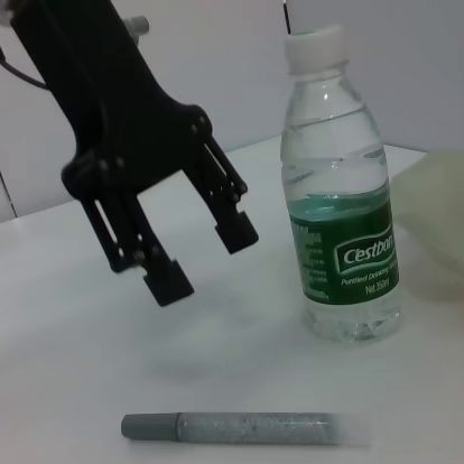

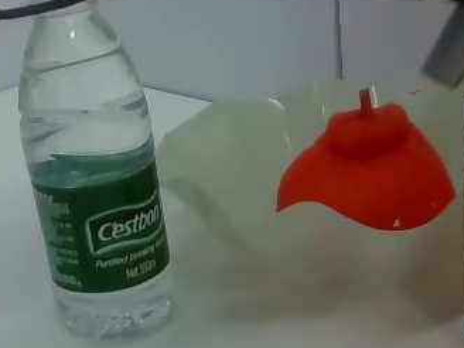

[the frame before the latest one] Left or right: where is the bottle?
Right

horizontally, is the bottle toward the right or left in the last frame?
Left

